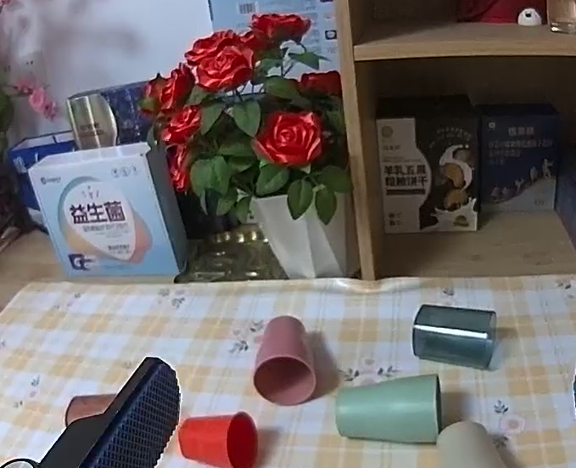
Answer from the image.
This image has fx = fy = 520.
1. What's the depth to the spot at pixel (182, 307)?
Depth: 81.8 centimeters.
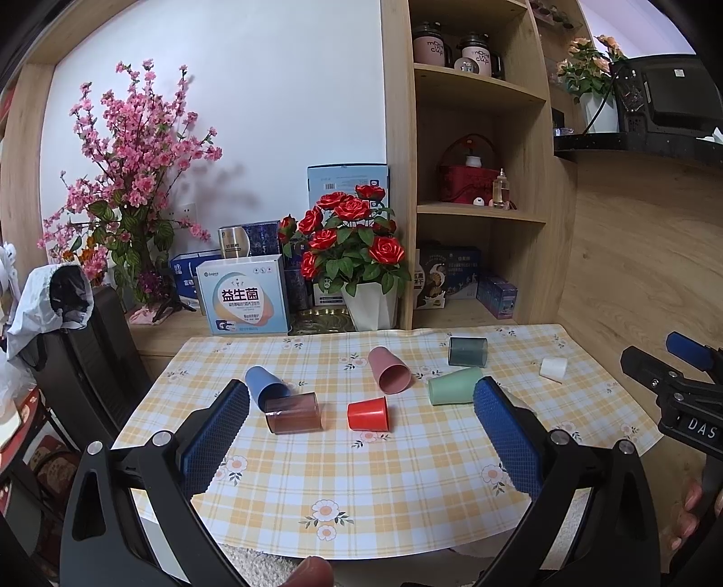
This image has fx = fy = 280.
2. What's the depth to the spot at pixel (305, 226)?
Depth: 64.9 centimeters.
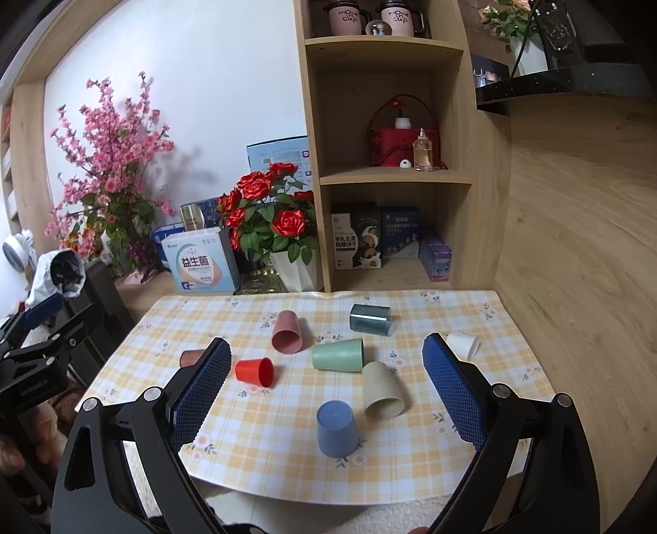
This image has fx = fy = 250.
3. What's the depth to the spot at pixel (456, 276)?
Depth: 74.9 centimeters.
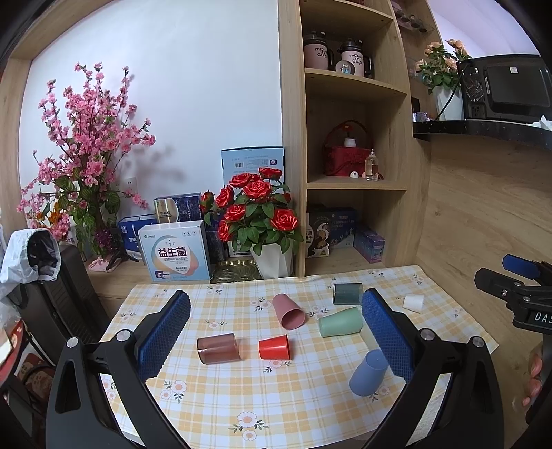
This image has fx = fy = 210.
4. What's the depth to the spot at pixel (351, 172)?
Depth: 84.1 centimeters.
